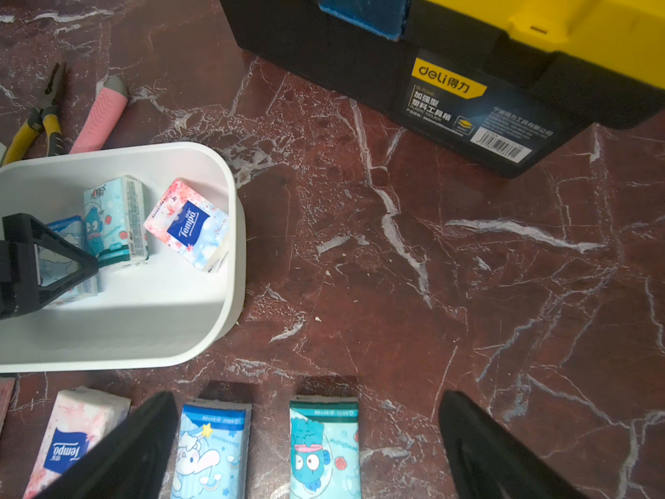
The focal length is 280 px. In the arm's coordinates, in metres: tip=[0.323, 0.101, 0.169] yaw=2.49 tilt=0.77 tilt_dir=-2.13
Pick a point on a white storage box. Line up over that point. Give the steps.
White storage box: pixel (164, 309)
Spot straight below the gripper: (324, 365)
Error right in the image ≈ -0.151 m
Error up in the image ≈ 0.045 m
Image right, in the arm's axes = (cos(yaw), sin(yaw)) = (cos(2.49), sin(2.49)) = (-0.795, 0.606)
Image up, in the arm's axes = (-sin(yaw), cos(yaw)) = (-0.606, -0.795)
Move = error right · image right + error up · image up = -0.151 · (-0.795, 0.606) + 0.045 · (-0.606, -0.795) = (0.093, -0.127) m
New position = tip + move = (0.323, 0.101) + (0.093, -0.127) = (0.416, -0.026) m
Length of the move = √(0.093² + (-0.127)²) = 0.157 m
Lined up to begin with (within 0.02 m)? 0.157 ≥ 0.02, so no
